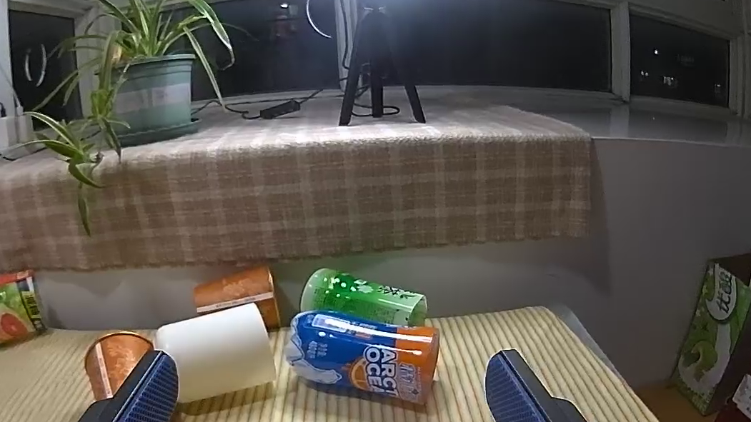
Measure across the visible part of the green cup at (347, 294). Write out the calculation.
Physical span ≈ 12.2 cm
Edge pixels: (303, 288), (426, 306)
Apparent span = √((426 - 303)² + (306 - 288)²) = 124 px
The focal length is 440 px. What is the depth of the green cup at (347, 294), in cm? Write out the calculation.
Distance from the camera = focal length · physical span / apparent span = 440 · 12.2 / 124 = 43.3 cm
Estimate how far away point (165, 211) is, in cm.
46.8
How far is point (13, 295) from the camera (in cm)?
42.1
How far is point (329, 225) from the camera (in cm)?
47.7
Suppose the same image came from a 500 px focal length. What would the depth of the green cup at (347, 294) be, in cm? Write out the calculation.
Distance from the camera = focal length · physical span / apparent span = 500 · 12.2 / 124 = 49.2 cm
